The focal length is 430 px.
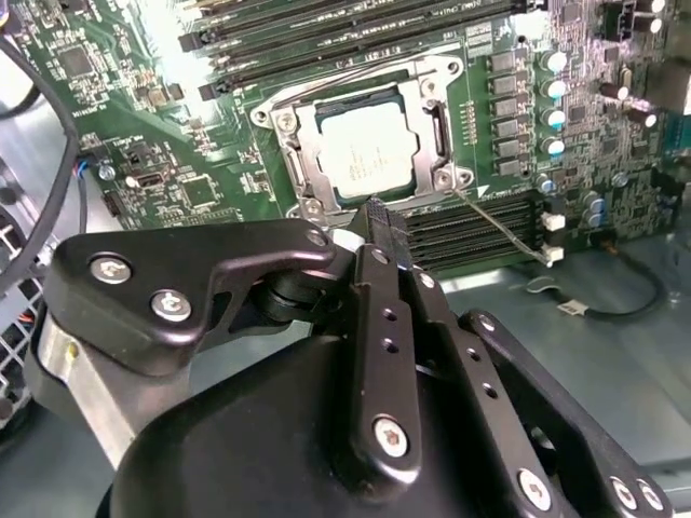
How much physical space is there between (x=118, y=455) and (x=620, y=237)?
0.888ft

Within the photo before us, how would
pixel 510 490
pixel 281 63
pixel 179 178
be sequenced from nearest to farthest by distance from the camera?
pixel 510 490 < pixel 281 63 < pixel 179 178

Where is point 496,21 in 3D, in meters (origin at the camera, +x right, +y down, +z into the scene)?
(0.067, -0.104, 0.188)

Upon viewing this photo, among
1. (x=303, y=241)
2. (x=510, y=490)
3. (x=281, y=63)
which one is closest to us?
(x=510, y=490)

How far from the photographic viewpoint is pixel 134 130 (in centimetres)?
21.2

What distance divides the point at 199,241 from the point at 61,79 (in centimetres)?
17.2

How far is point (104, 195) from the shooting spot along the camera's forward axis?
0.744 feet

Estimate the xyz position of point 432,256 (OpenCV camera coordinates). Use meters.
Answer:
(0.052, 0.000, 0.250)

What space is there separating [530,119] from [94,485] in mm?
272

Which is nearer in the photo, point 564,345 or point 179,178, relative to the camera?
point 564,345

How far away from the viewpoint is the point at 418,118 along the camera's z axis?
0.665ft

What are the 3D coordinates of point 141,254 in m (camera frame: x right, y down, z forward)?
(-0.036, 0.000, 0.076)

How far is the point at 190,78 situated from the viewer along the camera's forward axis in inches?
7.83

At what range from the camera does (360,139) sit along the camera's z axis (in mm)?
207

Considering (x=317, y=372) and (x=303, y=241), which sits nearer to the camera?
(x=317, y=372)

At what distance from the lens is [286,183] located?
227mm

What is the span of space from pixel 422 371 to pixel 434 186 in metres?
0.147

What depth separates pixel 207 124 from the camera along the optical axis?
8.29 inches

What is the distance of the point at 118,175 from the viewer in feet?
0.733

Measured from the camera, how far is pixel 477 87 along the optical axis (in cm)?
20.3

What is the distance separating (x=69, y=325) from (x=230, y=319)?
0.116ft

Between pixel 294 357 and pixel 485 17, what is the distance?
0.179m

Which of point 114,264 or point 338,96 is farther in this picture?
point 338,96
